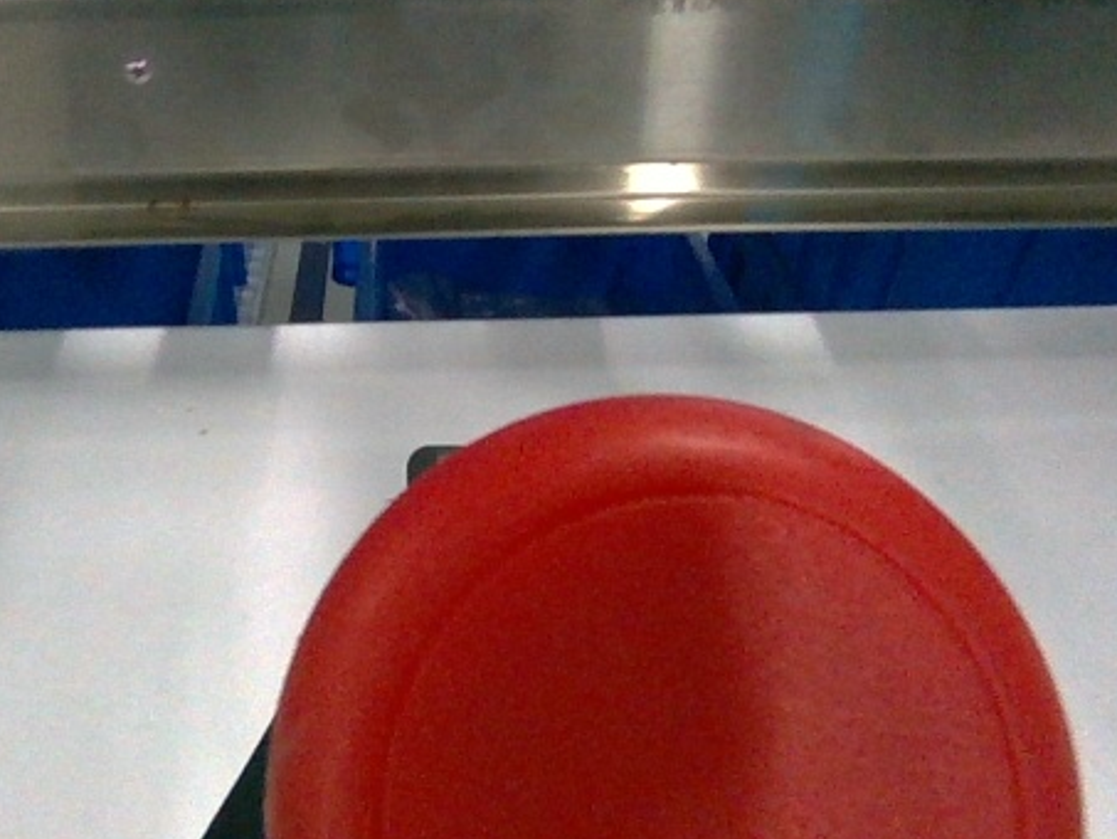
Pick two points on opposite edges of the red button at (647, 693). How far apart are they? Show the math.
Actual size ≈ 4.8 cm
Opposite edges: (282, 693), (1056, 693)
Size in the image = 1056 - 282 = 774 px
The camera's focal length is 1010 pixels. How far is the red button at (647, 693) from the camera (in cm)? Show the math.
Depth = focal length × actual size / size in the image = 1010 × 4.8 / 774 = 6.3 cm
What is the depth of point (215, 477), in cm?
42.5
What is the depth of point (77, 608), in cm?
38.2
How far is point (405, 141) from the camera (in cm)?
37.7
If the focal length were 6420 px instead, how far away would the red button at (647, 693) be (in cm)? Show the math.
Depth = focal length × actual size / size in the image = 6420 × 4.8 / 774 = 39.8 cm
